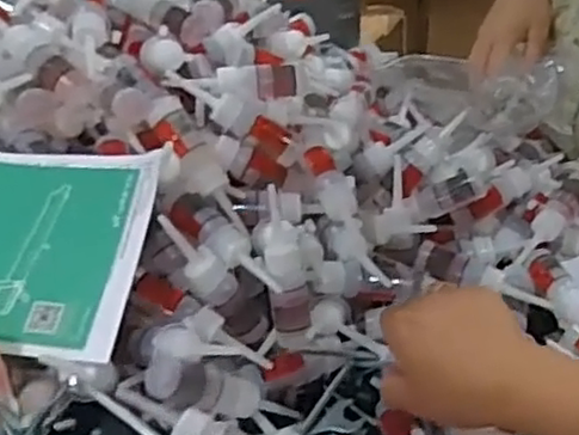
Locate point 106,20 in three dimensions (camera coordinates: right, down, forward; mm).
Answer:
(-137, -150, 639)

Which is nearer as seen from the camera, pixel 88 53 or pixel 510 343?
pixel 510 343

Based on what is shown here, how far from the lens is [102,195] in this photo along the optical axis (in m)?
0.541

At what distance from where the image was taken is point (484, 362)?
16.37 inches

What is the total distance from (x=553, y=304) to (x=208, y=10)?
37.4 cm

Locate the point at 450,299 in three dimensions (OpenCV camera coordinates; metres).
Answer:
(0.097, 0.049, 0.471)

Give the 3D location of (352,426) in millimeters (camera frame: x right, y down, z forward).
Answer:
(43, 140, 533)

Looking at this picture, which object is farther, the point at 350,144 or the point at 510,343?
the point at 350,144

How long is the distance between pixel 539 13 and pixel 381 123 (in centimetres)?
22.4

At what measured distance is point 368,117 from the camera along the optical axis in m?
0.737

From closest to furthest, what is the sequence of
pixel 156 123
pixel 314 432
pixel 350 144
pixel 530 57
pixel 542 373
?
pixel 542 373
pixel 314 432
pixel 156 123
pixel 350 144
pixel 530 57

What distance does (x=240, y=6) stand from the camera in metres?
0.732

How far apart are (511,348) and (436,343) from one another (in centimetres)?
4.5

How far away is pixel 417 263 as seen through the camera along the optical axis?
2.034ft

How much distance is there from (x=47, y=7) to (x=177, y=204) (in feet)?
0.635

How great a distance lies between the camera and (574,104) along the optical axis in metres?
0.779

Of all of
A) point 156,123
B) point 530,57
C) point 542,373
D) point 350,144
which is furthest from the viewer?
point 530,57

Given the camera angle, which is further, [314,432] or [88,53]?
[88,53]

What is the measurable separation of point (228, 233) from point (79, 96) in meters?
0.148

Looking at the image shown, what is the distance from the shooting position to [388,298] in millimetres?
584

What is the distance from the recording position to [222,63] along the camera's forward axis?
666mm

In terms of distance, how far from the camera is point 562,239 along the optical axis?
0.657 m

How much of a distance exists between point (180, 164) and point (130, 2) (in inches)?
7.11
